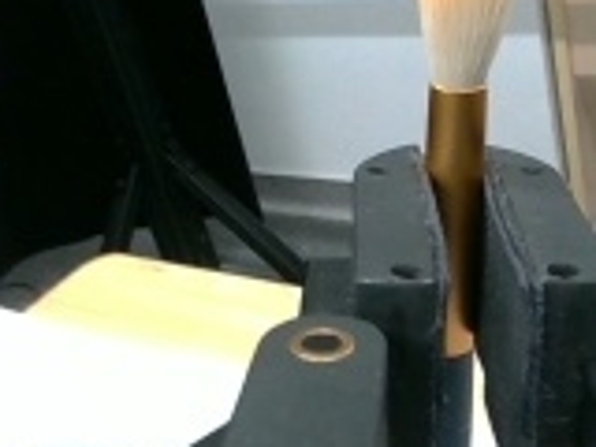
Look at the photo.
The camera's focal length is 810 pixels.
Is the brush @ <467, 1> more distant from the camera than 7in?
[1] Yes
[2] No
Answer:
[2]
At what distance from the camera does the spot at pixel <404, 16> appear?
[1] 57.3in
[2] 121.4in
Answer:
[1]
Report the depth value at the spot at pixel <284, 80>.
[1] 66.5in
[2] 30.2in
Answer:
[1]
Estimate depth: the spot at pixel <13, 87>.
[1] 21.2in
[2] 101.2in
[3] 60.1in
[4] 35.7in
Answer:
[3]
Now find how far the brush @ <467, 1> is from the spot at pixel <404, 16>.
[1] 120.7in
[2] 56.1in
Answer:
[2]
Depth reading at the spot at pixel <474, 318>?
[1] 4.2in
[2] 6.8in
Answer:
[1]
